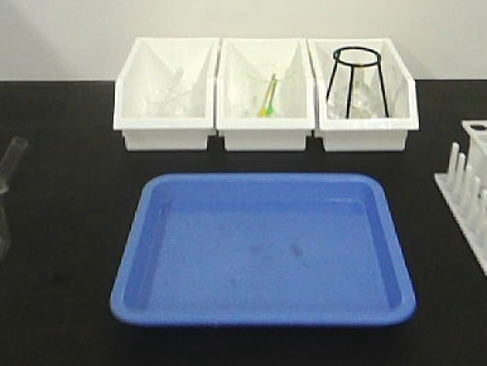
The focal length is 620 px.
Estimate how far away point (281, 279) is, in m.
0.74
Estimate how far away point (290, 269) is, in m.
0.76
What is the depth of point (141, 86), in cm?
115.0
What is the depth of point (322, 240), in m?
0.81
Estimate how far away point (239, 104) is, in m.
1.14
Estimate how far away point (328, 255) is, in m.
0.78
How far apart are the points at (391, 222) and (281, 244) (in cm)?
14.3
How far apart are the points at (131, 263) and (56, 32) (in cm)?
61.5
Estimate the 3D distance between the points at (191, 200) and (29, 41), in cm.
54.6
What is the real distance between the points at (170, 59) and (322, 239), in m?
0.49
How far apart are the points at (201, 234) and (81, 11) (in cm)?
56.1
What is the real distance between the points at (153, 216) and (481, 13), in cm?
74.5
